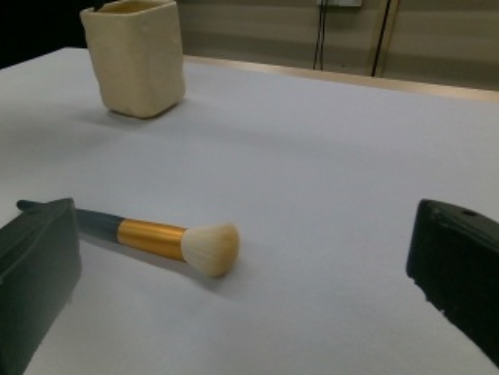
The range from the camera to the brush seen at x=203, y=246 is 18.5 cm.
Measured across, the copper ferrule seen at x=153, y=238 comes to 1.7 cm.
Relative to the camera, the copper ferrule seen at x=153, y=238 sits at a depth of 20.4 cm.
